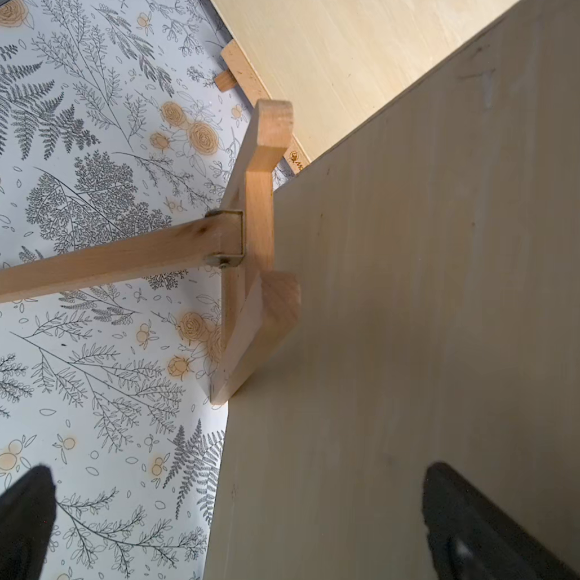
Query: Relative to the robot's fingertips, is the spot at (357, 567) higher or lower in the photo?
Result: Lower.
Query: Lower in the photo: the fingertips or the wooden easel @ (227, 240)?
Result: The fingertips.
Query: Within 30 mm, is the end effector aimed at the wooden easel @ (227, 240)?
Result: Yep.
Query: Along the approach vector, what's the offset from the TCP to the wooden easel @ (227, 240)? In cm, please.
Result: 10.3 cm.
